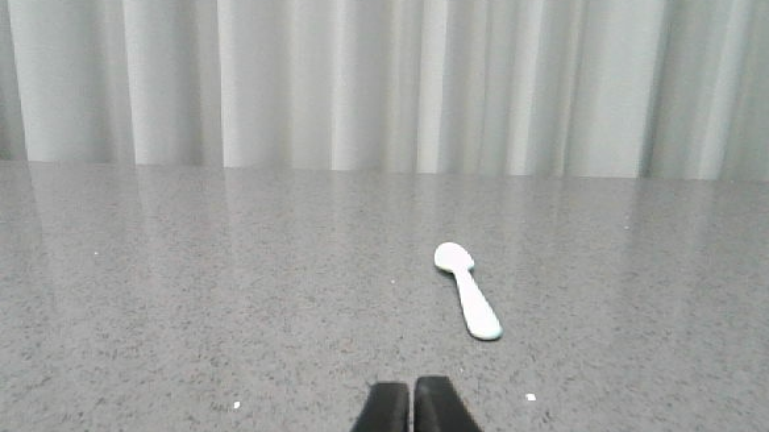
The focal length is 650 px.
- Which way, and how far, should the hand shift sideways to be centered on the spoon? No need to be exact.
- Right: 4 centimeters.
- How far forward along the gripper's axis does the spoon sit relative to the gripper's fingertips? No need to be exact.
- About 40 centimeters.
